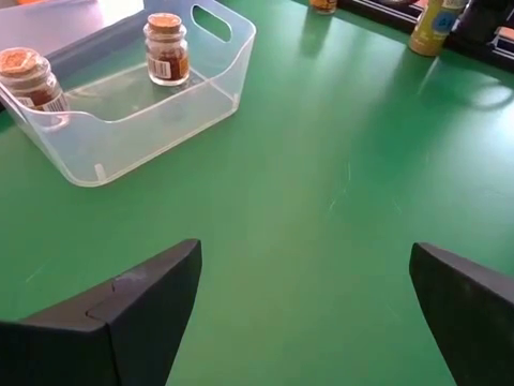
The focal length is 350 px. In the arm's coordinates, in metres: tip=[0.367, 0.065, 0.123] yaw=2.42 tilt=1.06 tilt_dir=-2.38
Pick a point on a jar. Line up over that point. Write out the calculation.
Jar: pixel (164, 28)
Where the gripper would land: (254, 369)
Offset right in the picture ~ -0.099 m
Offset up in the picture ~ 0.264 m
Picture right, in the arm's axes = (cos(yaw), sin(yaw)) = (cos(2.42), sin(2.42)) = (-0.751, 0.661)
Picture up, in the arm's axes = (-sin(yaw), cos(yaw)) = (-0.661, -0.751)
Move = offset right * picture right + offset up * picture up = -0.099 * (-0.751, 0.661) + 0.264 * (-0.661, -0.751) = (-0.100, -0.264) m
Goal = tip + move = (0.367, 0.065) + (-0.100, -0.264) = (0.267, -0.199) m
Length of the move = sqrt((-0.100)**2 + (-0.264)**2) = 0.282 m
Lined up to begin with (within 0.02 m)? 0.282 >= 0.02, so no
